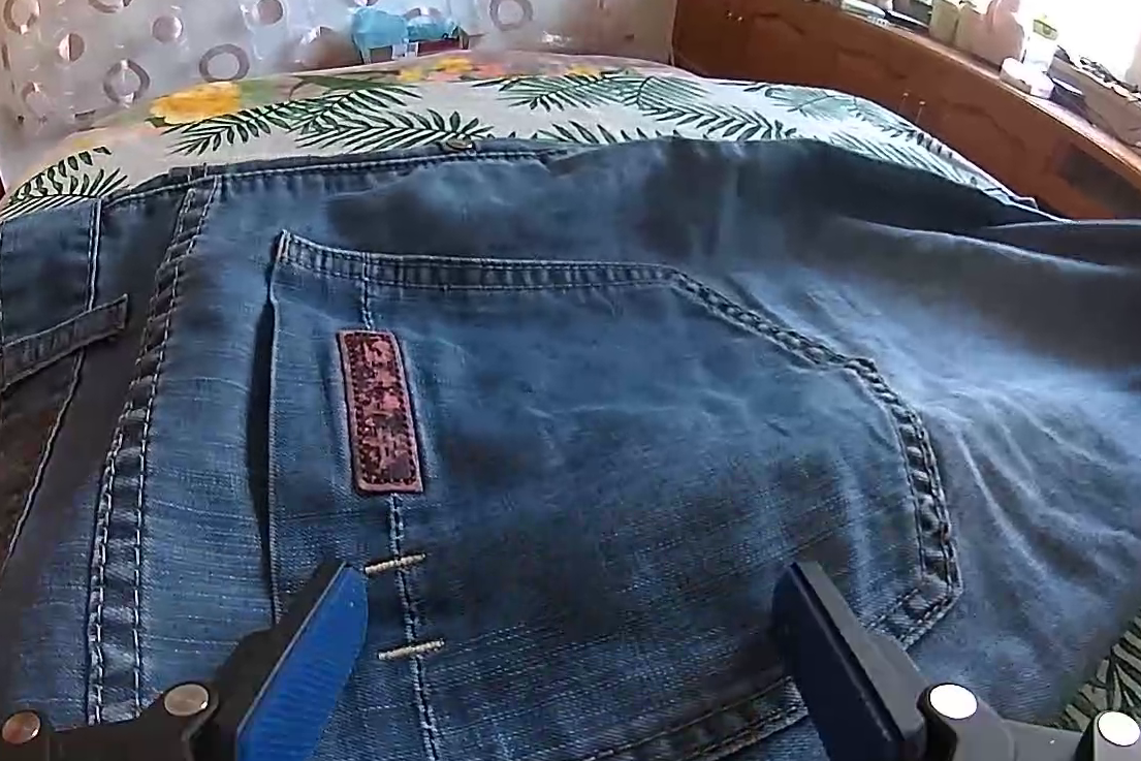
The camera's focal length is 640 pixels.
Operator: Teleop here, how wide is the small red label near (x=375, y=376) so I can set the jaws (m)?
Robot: Approximately 0.014 meters
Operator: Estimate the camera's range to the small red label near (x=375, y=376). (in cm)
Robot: Approximately 13.7 centimeters
